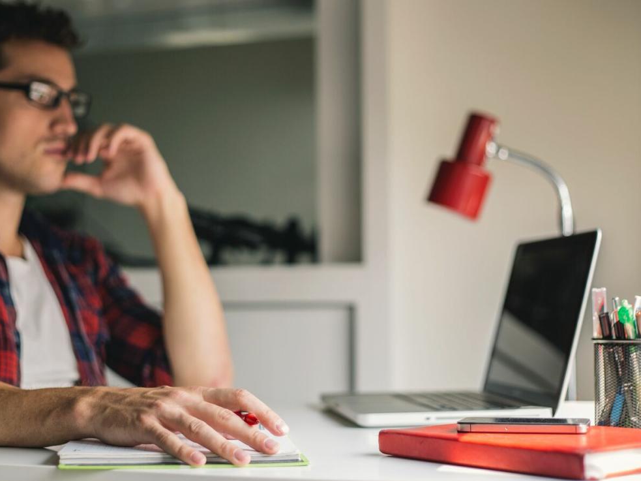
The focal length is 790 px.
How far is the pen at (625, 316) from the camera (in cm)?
84.2
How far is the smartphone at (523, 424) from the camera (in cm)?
72.3
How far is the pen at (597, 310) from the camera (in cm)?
88.7
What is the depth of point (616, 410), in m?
0.84
